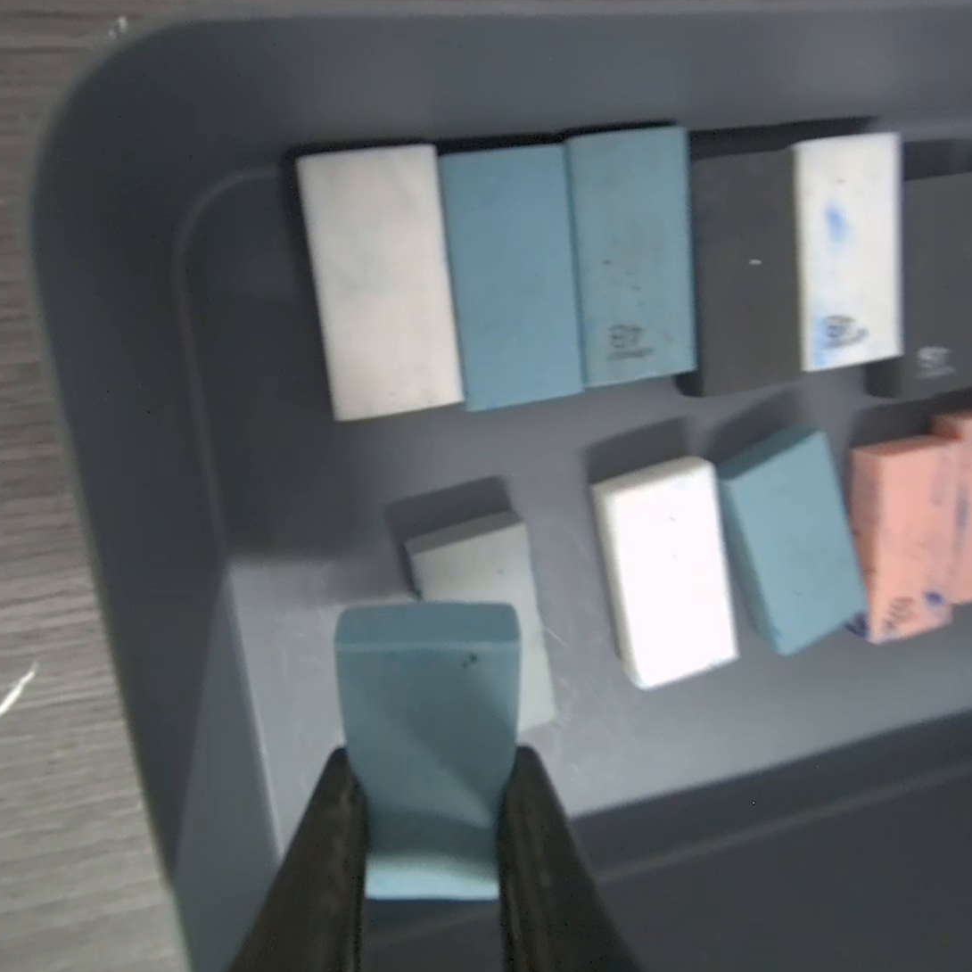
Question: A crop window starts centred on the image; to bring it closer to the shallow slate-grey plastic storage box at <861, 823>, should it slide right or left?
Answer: Right

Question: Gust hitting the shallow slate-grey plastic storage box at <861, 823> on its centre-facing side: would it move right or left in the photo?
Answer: Right

